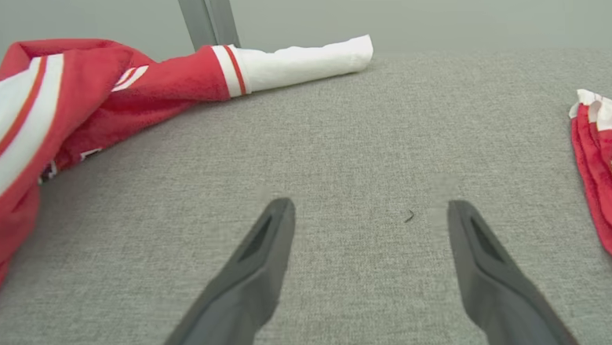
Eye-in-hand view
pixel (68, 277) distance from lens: 0.191 meters.
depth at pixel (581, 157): 0.206 meters.
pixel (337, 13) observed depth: 0.613 meters.
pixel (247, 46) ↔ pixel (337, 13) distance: 0.159 meters.
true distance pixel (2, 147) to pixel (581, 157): 0.293 meters.
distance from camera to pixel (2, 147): 0.184 meters.
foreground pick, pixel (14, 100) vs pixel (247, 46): Pixel (14, 100).
